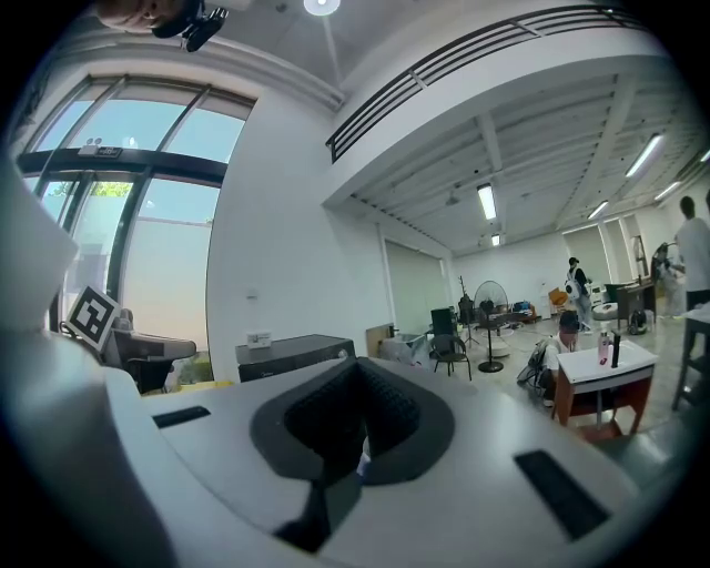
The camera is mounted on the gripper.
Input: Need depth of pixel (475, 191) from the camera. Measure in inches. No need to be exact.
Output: Roughly 89 in.
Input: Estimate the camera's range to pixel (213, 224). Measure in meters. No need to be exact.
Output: Roughly 1.19 m.
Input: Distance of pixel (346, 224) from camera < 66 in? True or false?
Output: False.
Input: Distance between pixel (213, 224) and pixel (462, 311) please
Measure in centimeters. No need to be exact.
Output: Roughly 507 cm.
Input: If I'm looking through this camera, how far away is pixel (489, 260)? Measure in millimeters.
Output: Roughly 4053 mm.
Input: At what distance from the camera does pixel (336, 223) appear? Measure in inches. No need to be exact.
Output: Roughly 89 in.
